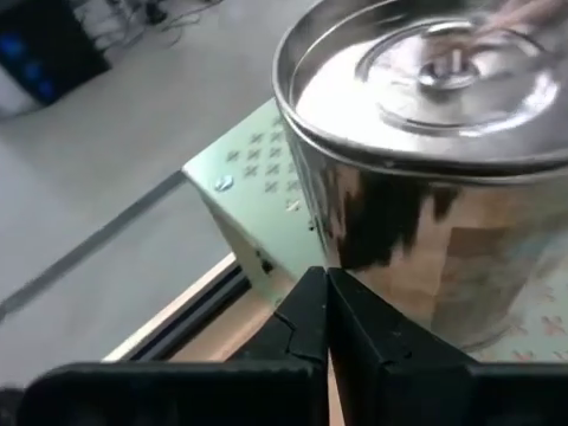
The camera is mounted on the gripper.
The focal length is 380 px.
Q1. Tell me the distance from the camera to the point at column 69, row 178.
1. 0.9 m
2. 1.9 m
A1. 2.

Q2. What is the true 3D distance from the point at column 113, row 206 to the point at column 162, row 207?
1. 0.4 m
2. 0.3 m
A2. 2.

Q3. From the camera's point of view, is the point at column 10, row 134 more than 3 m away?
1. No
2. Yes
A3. 1.

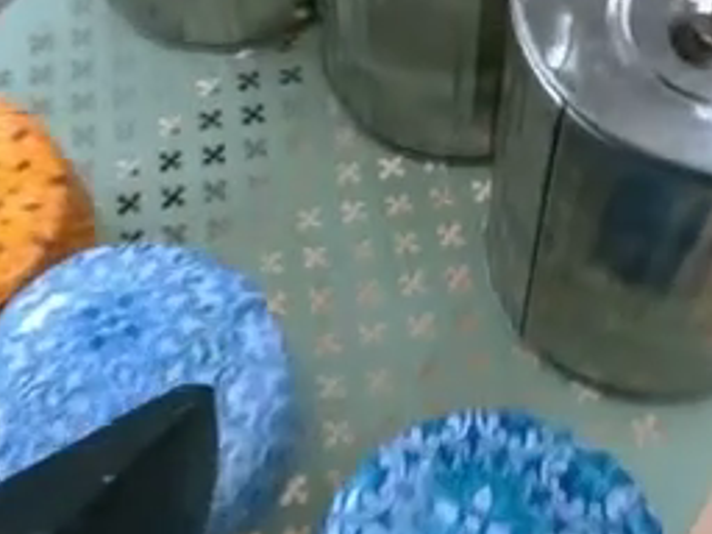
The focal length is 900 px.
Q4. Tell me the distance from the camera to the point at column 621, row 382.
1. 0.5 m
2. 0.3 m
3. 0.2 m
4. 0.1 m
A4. 3.

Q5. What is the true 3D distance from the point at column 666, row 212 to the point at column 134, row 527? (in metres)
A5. 0.1 m

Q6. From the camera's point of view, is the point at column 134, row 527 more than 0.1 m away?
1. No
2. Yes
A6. 1.

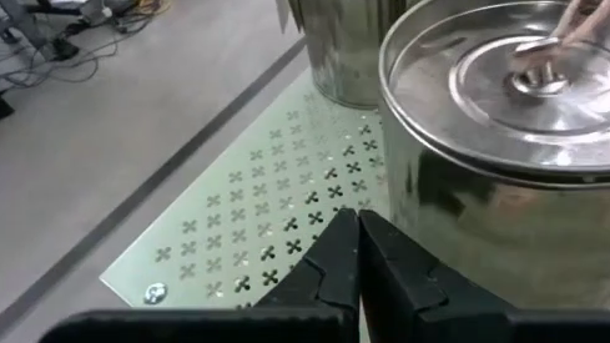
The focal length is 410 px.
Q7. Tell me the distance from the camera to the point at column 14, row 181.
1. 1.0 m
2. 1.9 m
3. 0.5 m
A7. 2.

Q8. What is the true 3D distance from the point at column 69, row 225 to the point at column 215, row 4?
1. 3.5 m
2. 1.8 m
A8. 2.

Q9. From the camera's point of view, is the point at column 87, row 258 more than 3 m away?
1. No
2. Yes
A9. 1.

